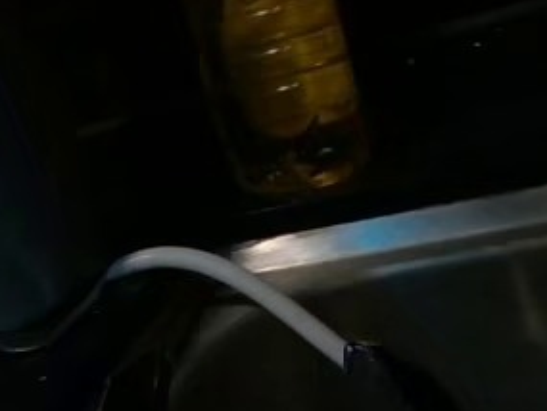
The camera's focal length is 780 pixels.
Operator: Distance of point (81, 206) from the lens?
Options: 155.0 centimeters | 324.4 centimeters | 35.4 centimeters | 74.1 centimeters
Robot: 35.4 centimeters
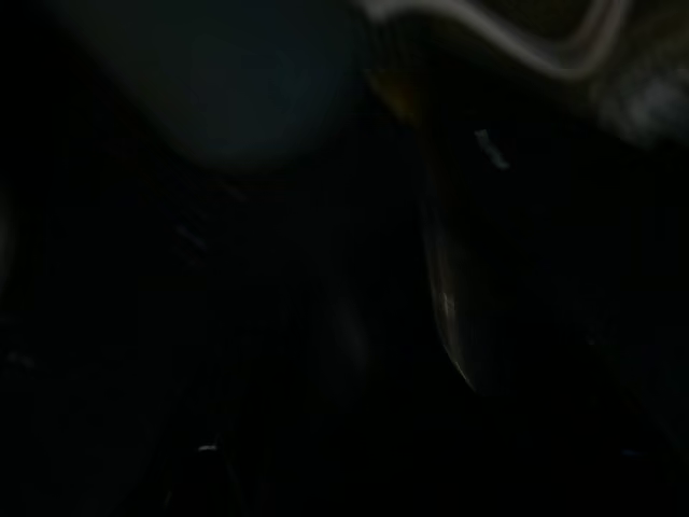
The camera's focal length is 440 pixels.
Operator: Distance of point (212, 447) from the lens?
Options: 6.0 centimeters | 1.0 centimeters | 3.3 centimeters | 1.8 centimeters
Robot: 6.0 centimeters
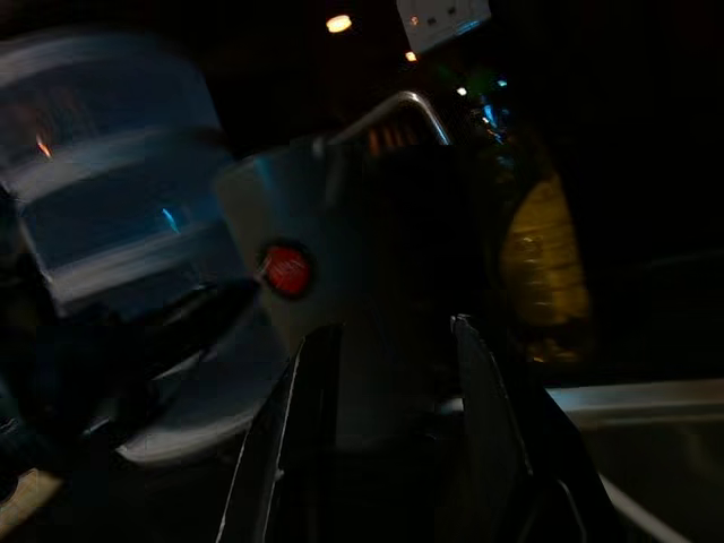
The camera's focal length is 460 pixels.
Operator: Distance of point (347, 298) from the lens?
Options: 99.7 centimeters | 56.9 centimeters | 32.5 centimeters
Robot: 32.5 centimeters
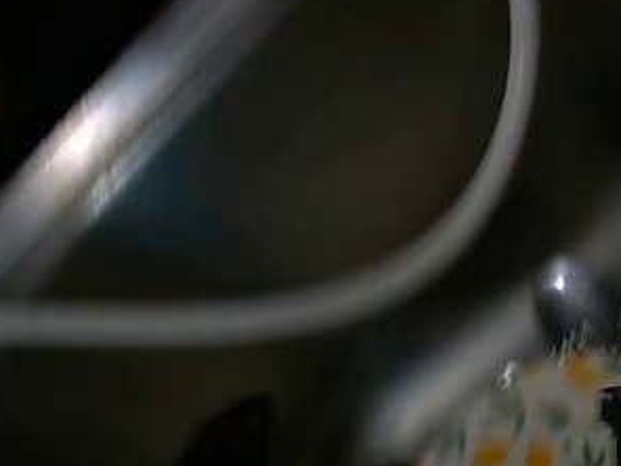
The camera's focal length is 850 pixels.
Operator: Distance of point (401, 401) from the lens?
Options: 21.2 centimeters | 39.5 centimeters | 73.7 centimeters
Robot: 39.5 centimeters
